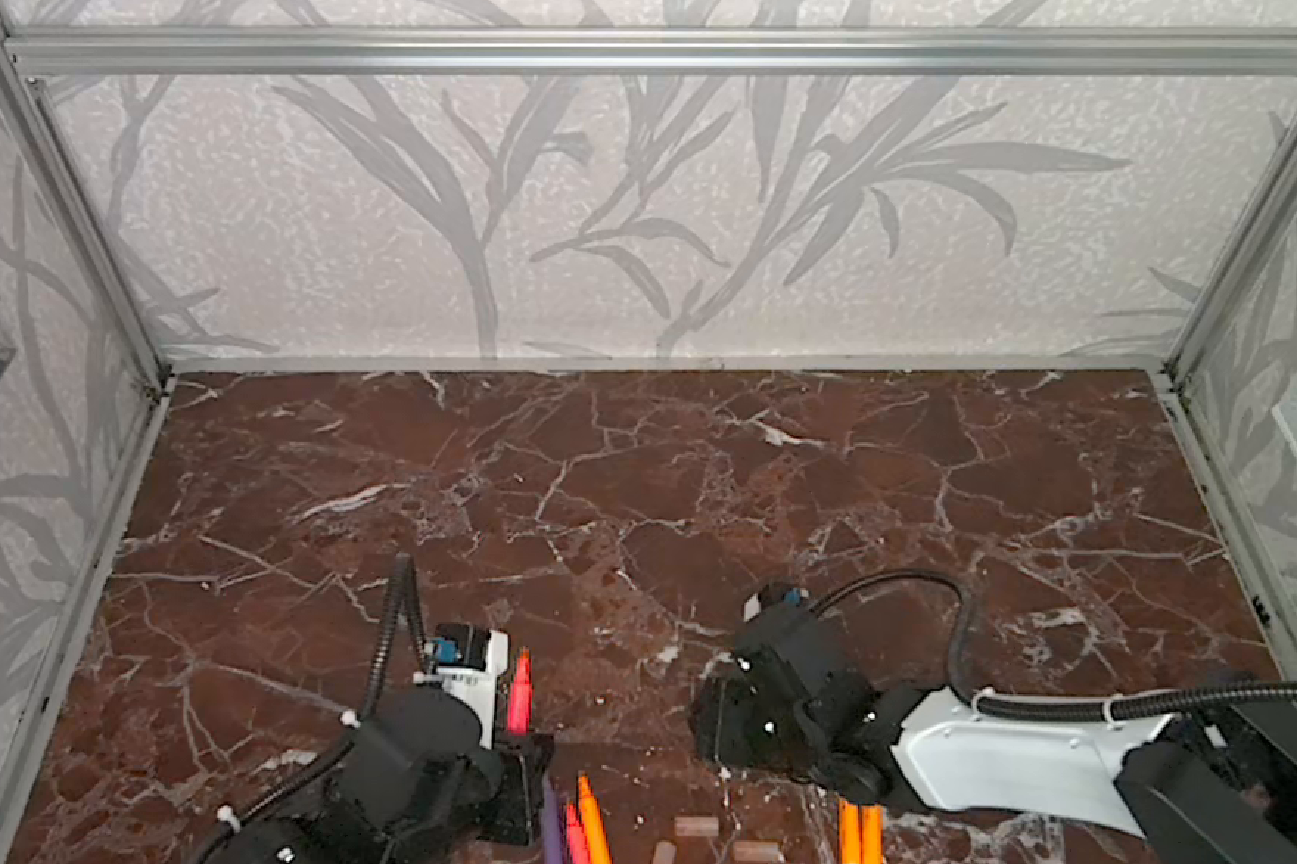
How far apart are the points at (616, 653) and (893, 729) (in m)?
0.380
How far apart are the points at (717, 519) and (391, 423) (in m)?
0.379
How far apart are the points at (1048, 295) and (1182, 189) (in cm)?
17.1
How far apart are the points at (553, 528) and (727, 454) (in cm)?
20.6
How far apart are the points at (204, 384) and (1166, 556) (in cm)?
104.5
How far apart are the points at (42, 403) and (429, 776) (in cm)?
69.0
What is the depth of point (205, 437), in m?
1.176
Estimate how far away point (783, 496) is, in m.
1.126
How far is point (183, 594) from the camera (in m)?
1.052
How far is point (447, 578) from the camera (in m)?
1.060
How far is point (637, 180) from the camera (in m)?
1.101
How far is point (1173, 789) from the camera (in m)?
0.484
